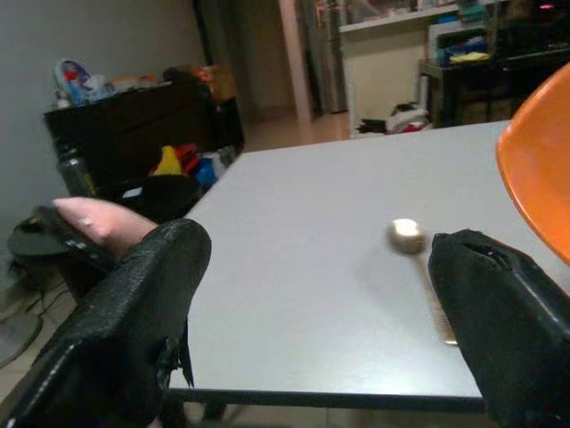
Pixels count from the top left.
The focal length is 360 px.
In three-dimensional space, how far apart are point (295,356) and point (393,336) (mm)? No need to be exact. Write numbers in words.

eighty millimetres

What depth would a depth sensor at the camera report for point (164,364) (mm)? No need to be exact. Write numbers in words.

sixty-nine millimetres

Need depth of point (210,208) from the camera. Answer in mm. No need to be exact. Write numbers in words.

six hundred six millimetres

